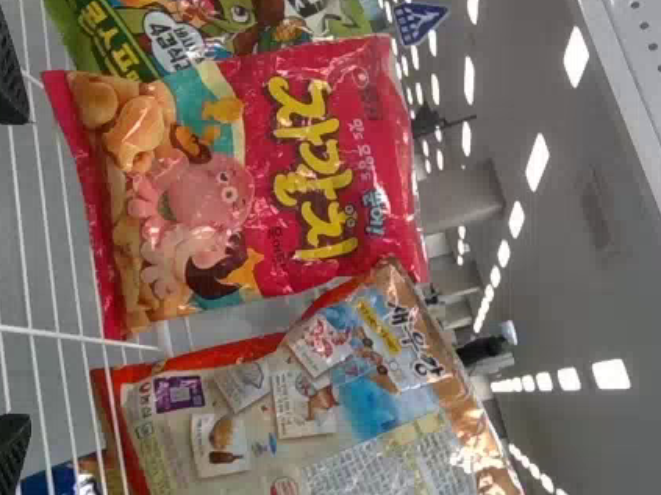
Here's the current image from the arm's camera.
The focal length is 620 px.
Tell me how far into the scene the spot at pixel (114, 160) sits, measured from the camera.
A: 786mm
B: 363mm
C: 167mm
B
Give an estimate of the distance between the spot at pixel (125, 150) and the spot at pixel (225, 27).
A: 130mm
B: 280mm
A
How much farther into the scene does the spot at pixel (225, 27) lie than the spot at pixel (125, 150)?
A: 70mm
B: 142mm
A
What's the distance between the spot at pixel (114, 160) and the spot at pixel (260, 242)?
A: 103mm
B: 154mm
A
